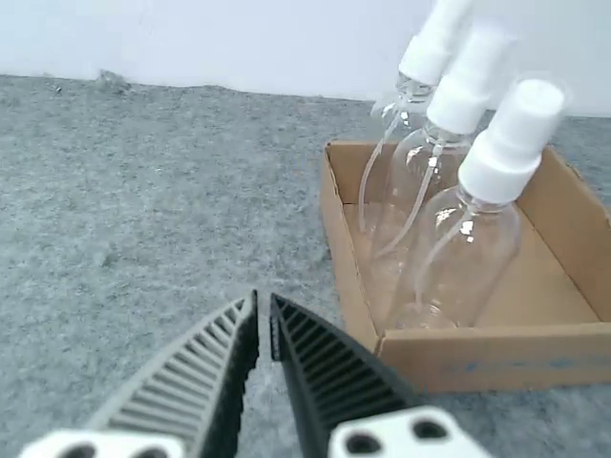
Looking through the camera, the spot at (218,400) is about 88 mm away.
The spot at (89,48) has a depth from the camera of 508 mm.
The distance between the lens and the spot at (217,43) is 505 mm.
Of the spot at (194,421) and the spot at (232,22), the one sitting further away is the spot at (232,22).
